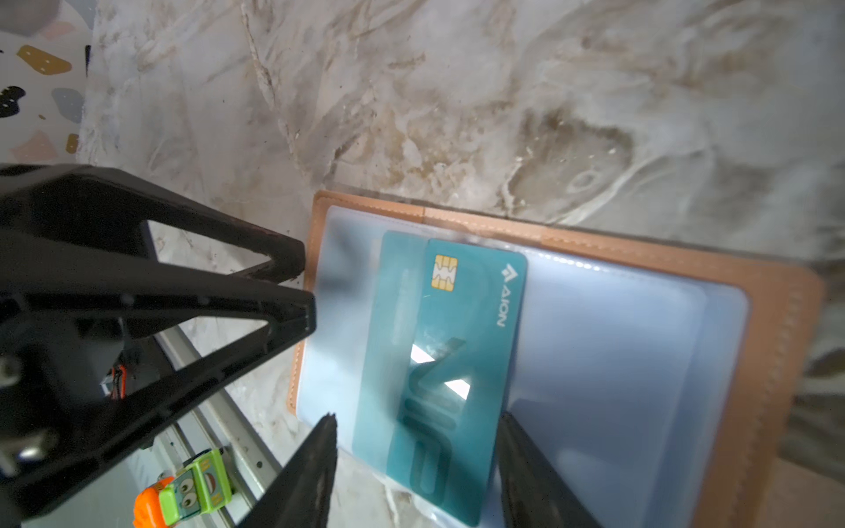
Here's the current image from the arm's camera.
From the camera, which is not to the left of the other, the orange-green toy @ (187, 494) or the teal VIP credit card @ (461, 320)?
Options: the orange-green toy | the teal VIP credit card
the teal VIP credit card

If a divider were set up midway between the teal VIP credit card @ (461, 320) and the orange-green toy @ (187, 494), which compartment would the orange-green toy @ (187, 494) end up in, from the camera's view: left or right?
Options: right | left
left

